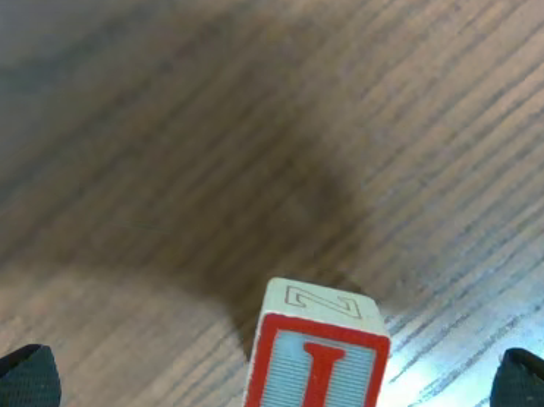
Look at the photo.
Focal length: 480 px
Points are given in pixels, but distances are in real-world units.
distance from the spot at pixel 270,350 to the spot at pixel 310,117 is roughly 6 centimetres
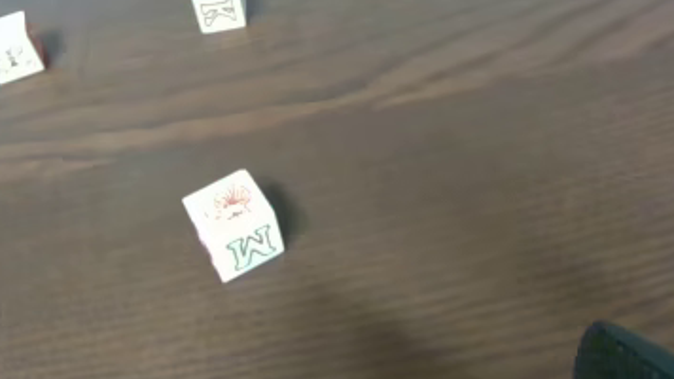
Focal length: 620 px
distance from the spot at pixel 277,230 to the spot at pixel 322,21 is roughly 17 centimetres
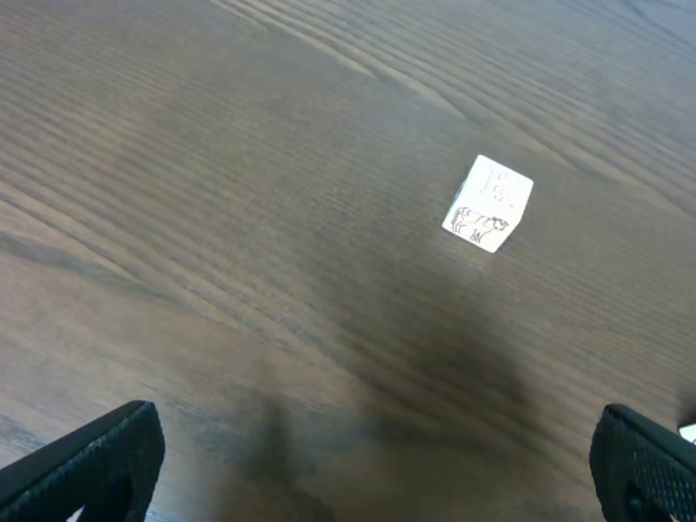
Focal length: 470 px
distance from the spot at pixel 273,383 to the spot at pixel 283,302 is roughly 4 centimetres
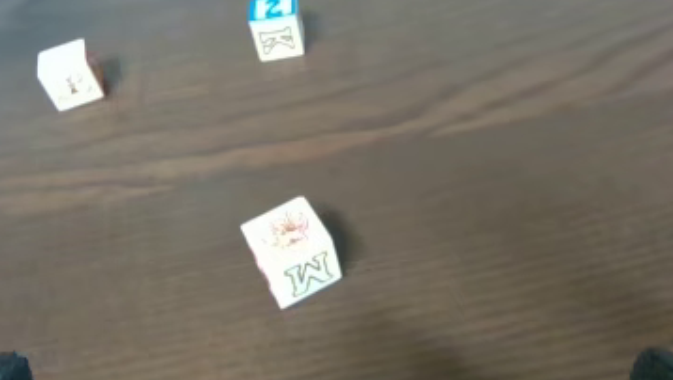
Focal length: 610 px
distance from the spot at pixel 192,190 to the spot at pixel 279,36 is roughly 12 centimetres
